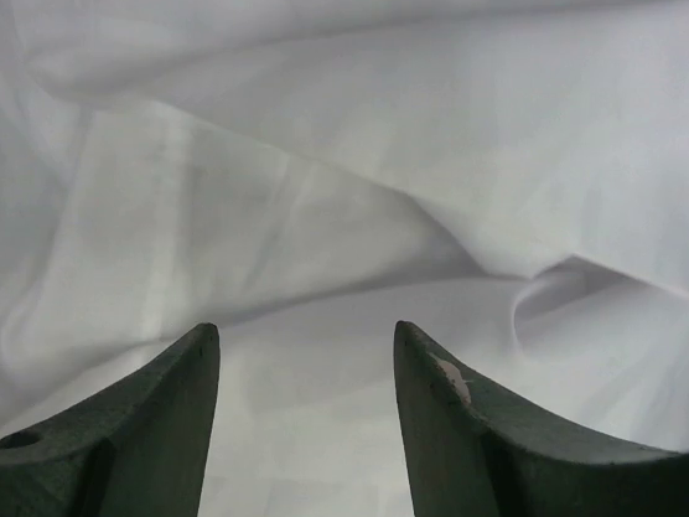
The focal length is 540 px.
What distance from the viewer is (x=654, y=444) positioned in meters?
0.259

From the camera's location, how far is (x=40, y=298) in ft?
0.669

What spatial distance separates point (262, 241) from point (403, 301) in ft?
0.207

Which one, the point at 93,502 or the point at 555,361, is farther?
the point at 555,361

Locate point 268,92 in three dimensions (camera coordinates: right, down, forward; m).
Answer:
(-0.028, -0.060, 0.194)

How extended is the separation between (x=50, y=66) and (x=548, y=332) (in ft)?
0.706

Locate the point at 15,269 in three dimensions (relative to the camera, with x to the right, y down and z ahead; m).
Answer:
(-0.128, 0.004, 0.200)

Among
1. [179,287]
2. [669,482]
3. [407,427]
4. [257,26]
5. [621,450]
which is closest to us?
[669,482]

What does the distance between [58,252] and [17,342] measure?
4.1 cm

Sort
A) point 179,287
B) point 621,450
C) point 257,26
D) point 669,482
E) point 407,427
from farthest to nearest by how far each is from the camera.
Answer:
point 179,287 > point 257,26 > point 407,427 > point 621,450 > point 669,482

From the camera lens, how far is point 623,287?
230mm

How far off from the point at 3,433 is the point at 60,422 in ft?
0.559

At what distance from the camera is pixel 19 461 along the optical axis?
0.056 meters

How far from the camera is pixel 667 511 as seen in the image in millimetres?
41

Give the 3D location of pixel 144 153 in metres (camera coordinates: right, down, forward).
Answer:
(-0.077, -0.040, 0.201)

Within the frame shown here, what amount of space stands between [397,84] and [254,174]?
64mm

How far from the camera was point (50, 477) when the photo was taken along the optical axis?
0.051 metres

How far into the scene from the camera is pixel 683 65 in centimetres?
19.8

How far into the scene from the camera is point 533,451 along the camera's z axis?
6.4 centimetres

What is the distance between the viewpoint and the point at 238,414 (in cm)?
21.8

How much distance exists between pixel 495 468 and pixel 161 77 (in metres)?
0.182

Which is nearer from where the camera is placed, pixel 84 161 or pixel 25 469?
pixel 25 469

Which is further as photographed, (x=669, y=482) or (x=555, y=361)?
(x=555, y=361)
